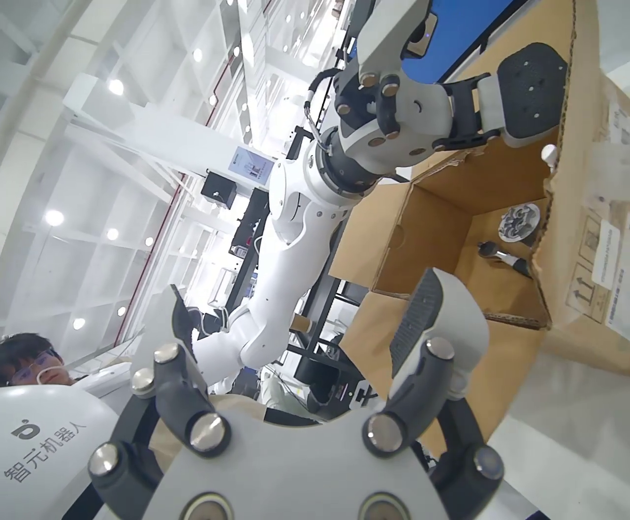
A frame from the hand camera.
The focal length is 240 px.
camera depth of the spot at pixel column 84, row 328: 14 feet
the spot at pixel column 150, row 67 camera range: 11 feet
distance from camera to the spot at pixel column 113, row 254: 14 feet
the spot at pixel column 85, row 262 ↔ the spot at pixel column 150, row 67 distance: 11 feet
